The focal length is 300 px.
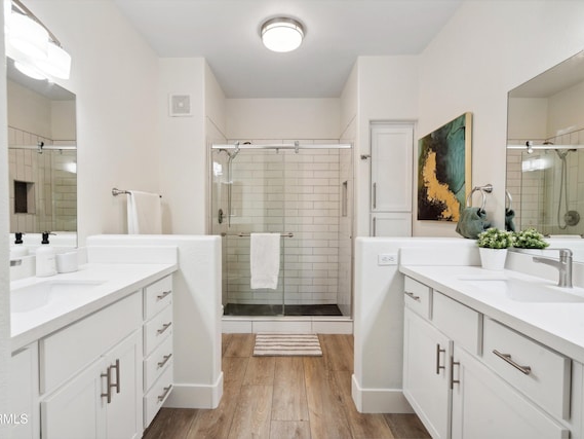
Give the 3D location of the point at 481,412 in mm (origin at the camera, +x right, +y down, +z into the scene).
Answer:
(653, 666, 1047)

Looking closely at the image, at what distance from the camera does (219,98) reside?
341cm

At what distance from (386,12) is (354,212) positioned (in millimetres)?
1660

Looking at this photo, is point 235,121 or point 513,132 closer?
point 513,132

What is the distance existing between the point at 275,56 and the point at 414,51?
1.29 metres

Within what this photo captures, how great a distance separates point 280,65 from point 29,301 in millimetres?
2759

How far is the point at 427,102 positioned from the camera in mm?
2729

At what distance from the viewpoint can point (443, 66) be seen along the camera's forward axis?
2.45 meters

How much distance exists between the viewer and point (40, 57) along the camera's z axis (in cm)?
137

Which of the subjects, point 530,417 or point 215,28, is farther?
point 215,28

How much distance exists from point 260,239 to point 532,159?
7.21 ft

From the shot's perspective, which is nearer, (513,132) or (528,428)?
(528,428)

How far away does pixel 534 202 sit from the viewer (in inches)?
63.0

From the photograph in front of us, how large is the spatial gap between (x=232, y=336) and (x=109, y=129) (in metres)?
2.08

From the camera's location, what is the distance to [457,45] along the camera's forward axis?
2.25 metres

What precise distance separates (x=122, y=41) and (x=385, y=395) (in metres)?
3.04

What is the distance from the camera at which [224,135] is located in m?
3.68

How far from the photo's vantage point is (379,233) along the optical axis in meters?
2.98

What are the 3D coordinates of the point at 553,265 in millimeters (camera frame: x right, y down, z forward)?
(1111, 196, 1301)

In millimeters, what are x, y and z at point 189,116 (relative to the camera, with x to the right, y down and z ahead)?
(-1001, -997, 2846)

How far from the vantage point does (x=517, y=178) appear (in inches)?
66.3

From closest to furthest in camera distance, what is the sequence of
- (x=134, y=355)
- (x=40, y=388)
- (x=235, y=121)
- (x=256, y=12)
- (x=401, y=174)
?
(x=40, y=388), (x=134, y=355), (x=256, y=12), (x=401, y=174), (x=235, y=121)

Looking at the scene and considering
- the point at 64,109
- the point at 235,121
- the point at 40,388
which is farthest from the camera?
the point at 235,121
